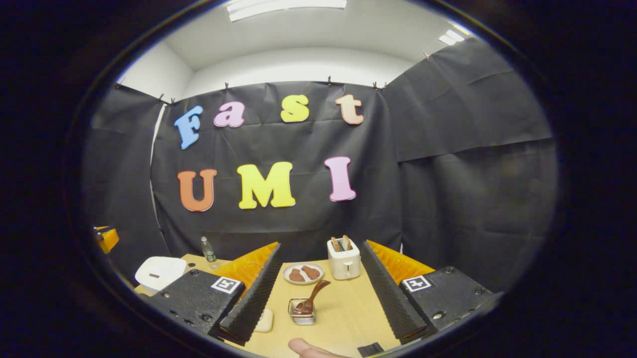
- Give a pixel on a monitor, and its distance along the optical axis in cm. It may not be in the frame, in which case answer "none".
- none
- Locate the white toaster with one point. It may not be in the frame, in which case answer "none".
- x=344, y=258
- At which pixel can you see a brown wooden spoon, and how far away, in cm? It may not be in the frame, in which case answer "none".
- x=313, y=296, 36 cm
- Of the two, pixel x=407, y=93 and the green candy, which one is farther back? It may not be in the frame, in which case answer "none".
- none
